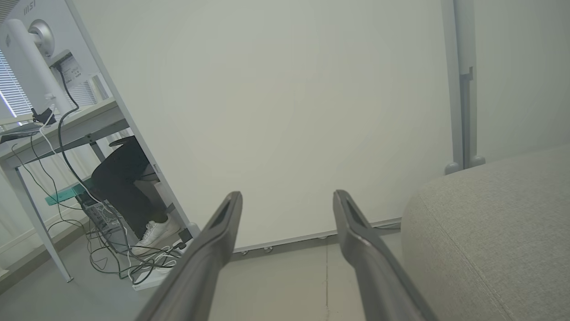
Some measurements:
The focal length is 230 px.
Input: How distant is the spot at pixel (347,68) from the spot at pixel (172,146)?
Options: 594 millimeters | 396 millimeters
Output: 594 millimeters
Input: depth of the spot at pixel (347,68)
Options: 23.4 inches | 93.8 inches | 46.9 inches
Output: 23.4 inches
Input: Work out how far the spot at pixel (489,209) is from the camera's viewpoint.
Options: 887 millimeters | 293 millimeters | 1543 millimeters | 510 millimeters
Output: 293 millimeters
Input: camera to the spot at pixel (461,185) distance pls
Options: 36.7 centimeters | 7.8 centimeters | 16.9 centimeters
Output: 36.7 centimeters
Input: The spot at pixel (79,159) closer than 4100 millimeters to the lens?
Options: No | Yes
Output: Yes
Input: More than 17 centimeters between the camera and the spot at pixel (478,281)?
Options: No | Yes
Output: Yes
